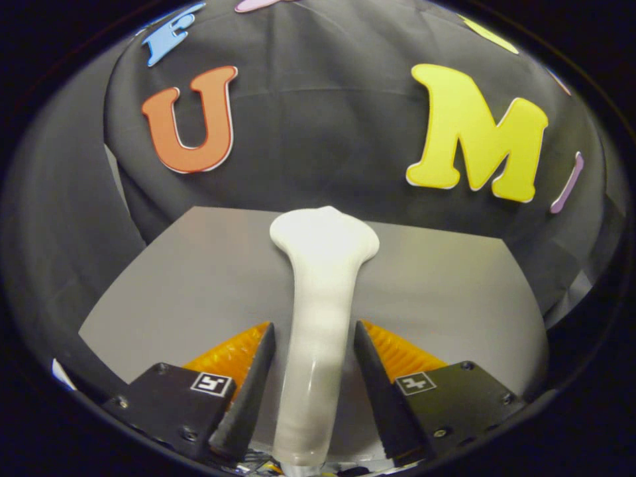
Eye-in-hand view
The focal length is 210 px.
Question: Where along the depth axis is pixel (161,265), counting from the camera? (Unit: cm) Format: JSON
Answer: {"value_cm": 18.4}

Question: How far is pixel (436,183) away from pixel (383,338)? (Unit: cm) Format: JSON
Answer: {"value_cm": 39.3}

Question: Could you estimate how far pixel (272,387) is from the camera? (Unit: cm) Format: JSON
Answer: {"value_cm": 10.1}

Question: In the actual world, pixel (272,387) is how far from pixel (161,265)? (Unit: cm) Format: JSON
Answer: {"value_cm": 18.1}

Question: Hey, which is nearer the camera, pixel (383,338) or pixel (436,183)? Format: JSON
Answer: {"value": "pixel (383,338)"}

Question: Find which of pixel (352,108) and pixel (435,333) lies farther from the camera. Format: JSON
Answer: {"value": "pixel (352,108)"}

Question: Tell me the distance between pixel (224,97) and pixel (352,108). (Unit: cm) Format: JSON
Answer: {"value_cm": 24.3}

